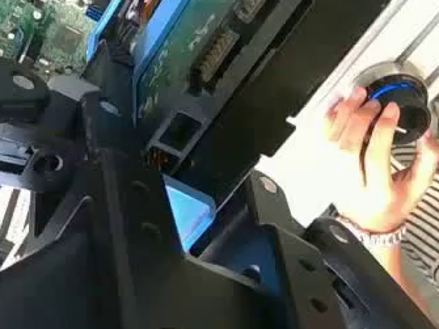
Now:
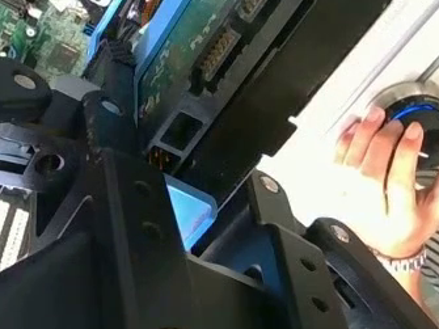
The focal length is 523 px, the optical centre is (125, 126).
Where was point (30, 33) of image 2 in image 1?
[37, 16]
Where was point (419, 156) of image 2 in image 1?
[396, 132]
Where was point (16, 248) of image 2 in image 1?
[22, 218]
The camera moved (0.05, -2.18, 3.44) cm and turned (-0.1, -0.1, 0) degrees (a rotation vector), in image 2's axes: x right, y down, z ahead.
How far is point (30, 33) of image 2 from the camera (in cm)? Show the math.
In image 1: (37, 16)
Lens distortion: small
Corrected for the turn = (37, 16) rotated by (0.1, 0.1, 0) degrees = (38, 15)
Disparity in y = 15 - 33 = -18 px
Pixels from centre = 15 - 126 = -111 px
Depth = (focal length × move down - pixels from centre × move ahead) / disparity = (523 × (-2.18) - (-111) × 3.44) / (-18) = (-1140.14 - (-381.84)) / (-18) = -758.3 / (-18) = 42.1 cm
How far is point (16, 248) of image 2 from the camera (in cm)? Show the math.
In image 1: (22, 218)
Lens distortion: small
Corrected for the turn = (22, 218) rotated by (0.1, 0.1, 0) degrees = (23, 217)
Disparity in y = 217 - 248 = -31 px
Pixels from centre = 217 - 126 = 91 px
Depth = (focal length × move down - pixels from centre × move ahead) / disparity = (523 × (-2.18) - 91 × 3.44) / (-31) = (-1140.14 - 313.04) / (-31) = -1453.18 / (-31) = 46.9 cm
